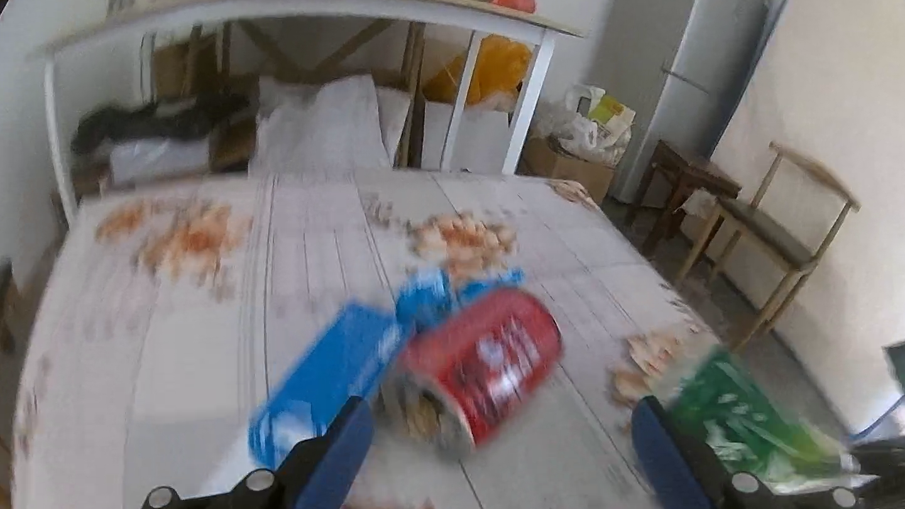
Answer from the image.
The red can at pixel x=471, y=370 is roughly 0.057 m across.
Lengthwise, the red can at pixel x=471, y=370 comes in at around 0.093 m.
